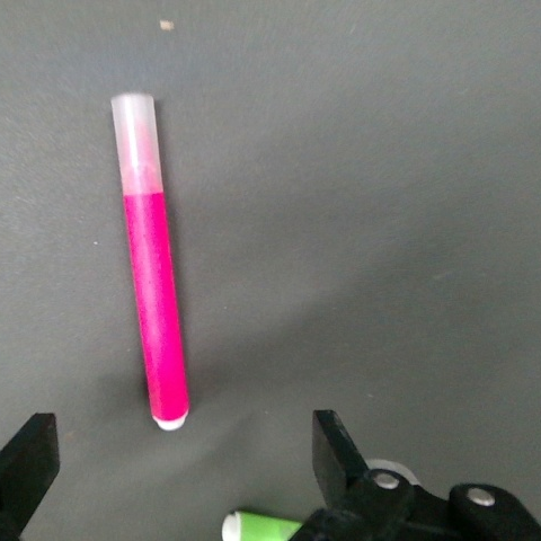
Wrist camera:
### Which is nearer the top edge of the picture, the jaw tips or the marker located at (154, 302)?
The marker located at (154, 302)

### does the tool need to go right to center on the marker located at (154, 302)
Nope

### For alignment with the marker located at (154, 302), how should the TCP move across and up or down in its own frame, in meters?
Left 0.013 meters and up 0.051 meters

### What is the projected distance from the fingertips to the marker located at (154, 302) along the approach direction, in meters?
About 0.012 meters

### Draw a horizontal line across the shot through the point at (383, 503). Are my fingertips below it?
Nope

